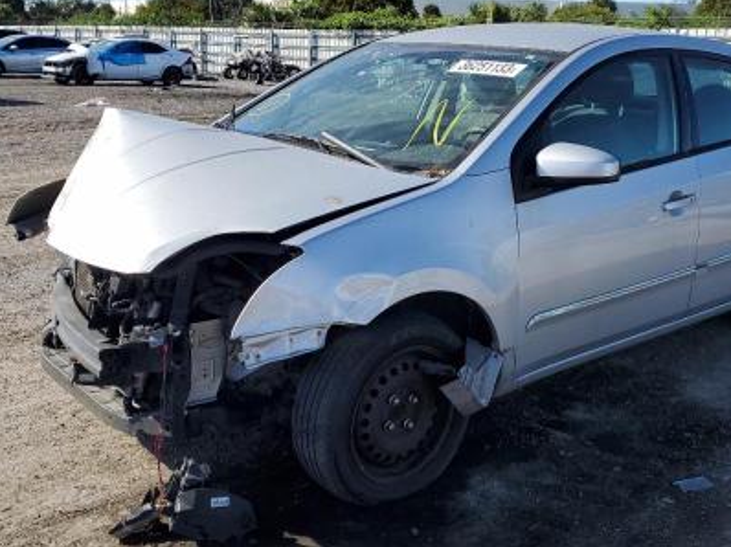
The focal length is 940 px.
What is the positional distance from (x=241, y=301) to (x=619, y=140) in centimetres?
192

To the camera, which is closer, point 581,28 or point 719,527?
point 719,527

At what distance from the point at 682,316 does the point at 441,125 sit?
163cm

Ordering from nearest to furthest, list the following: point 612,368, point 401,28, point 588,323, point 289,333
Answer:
point 289,333, point 588,323, point 612,368, point 401,28

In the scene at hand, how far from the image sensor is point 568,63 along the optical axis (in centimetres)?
399

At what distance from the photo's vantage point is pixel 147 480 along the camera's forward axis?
3.79 meters

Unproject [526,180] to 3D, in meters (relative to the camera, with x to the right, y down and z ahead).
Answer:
(0.64, -0.37, 3.69)

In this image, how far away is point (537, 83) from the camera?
154 inches

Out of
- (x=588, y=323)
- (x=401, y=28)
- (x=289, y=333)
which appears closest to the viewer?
(x=289, y=333)

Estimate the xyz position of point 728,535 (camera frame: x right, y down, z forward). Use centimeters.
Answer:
(134, 96, 342)

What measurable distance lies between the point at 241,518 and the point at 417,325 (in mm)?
916

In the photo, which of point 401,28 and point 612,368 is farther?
point 401,28

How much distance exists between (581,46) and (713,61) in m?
1.05

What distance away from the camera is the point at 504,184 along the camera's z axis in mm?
3634

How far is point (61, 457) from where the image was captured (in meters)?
3.98

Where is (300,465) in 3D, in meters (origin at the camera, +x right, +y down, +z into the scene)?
(-0.26, 0.76, 3.75)

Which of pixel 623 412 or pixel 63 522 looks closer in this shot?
pixel 63 522

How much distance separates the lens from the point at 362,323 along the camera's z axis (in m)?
3.21

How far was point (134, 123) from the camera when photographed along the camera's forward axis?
425 cm

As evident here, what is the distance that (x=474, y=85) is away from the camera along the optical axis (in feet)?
13.3

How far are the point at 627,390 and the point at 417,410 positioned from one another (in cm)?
155

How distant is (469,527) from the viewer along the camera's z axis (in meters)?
3.45

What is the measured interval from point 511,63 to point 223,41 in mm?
33723
